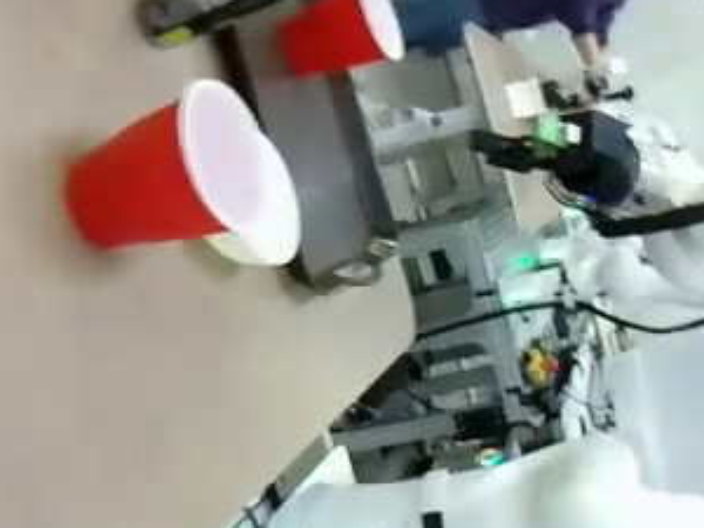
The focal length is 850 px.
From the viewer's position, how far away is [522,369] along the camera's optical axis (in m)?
2.108

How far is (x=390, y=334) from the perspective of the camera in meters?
1.045

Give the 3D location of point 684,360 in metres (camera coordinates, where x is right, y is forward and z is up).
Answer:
(0.871, 2.108, -0.245)

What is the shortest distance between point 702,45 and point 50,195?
136.88 inches

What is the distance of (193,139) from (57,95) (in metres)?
0.181

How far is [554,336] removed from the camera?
219.3 centimetres

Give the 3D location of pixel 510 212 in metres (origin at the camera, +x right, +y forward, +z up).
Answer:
(0.433, 2.299, 0.143)

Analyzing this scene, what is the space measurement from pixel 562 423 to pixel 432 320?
444mm

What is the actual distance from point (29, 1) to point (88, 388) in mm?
297

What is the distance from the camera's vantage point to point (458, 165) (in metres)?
2.761

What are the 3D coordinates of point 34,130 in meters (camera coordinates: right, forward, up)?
(-0.229, 0.583, 0.099)

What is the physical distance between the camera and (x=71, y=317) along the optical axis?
23.10 inches

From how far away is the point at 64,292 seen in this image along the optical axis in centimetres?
58.5

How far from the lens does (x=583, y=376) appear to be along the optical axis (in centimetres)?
217.0

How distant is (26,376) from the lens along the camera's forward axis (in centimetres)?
52.5

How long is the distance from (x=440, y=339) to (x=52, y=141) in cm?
170.5

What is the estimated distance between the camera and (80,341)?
1.947 feet
